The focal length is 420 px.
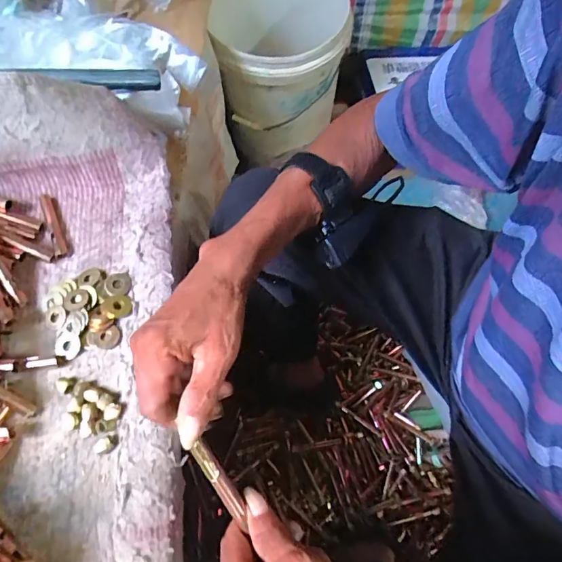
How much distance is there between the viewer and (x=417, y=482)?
773mm

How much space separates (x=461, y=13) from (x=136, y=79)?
3.523 feet

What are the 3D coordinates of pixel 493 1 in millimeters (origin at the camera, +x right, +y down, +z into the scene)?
(589, -774, 1168)

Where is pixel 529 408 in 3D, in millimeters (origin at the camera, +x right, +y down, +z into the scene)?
(195, 101, 332)

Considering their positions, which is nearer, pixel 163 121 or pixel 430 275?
pixel 430 275

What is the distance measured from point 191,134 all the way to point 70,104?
19.5 centimetres

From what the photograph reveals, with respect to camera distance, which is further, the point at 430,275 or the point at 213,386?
the point at 430,275

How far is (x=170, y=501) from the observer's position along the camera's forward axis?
1.100ft

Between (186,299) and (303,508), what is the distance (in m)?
0.543

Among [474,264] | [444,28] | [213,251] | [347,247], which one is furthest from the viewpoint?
[444,28]

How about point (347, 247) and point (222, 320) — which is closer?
point (222, 320)

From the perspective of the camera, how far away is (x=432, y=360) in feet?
1.620

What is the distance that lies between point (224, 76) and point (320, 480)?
0.852 metres

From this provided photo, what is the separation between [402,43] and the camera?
1225 millimetres

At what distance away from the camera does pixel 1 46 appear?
0.514 meters

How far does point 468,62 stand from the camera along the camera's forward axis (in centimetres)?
31.4

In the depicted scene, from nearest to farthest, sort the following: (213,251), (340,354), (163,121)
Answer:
(213,251)
(163,121)
(340,354)

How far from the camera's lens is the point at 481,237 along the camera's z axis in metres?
0.506

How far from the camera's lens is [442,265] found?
50.3 centimetres

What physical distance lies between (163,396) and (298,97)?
81.8 cm

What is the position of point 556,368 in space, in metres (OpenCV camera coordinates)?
(0.186, 0.059, 0.285)

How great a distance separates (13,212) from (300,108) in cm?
70.1

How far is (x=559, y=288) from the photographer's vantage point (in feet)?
0.895
